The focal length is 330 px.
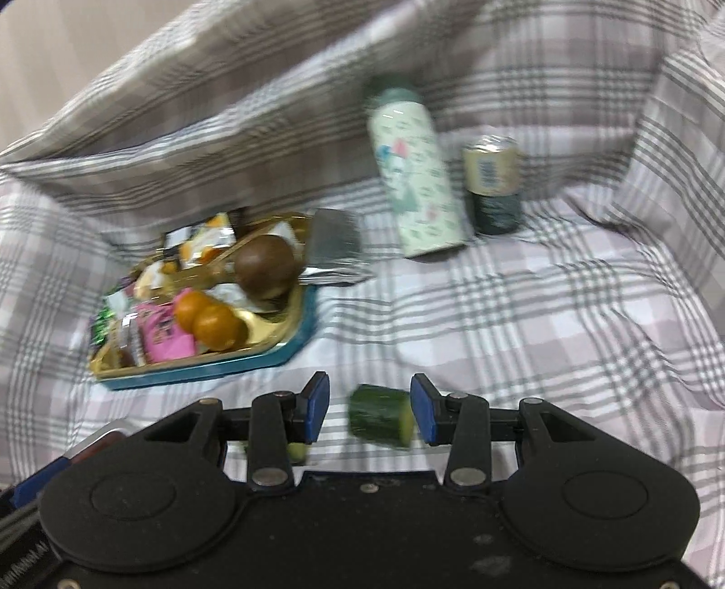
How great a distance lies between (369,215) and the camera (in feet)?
1.25

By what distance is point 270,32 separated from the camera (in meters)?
0.26

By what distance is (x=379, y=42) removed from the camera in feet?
0.79

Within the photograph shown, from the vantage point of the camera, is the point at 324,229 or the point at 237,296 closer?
the point at 237,296

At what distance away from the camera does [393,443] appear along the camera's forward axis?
0.19 m

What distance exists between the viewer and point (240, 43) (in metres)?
0.26

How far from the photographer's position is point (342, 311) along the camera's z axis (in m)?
0.28

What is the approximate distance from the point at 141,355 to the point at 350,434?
0.22 metres

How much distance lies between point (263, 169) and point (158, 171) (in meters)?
0.14

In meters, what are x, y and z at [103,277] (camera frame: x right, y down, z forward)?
(-0.390, -0.028, 0.378)

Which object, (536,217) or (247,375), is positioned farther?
(536,217)

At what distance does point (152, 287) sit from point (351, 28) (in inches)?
14.02

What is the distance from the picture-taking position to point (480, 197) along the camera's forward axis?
11.94 inches

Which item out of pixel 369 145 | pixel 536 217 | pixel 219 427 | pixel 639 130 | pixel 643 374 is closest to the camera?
pixel 219 427

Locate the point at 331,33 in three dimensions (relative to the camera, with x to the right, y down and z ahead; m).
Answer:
(-0.040, -0.267, 0.265)

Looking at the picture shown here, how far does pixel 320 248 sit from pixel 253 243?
0.07 m

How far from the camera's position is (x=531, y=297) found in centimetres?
24.9
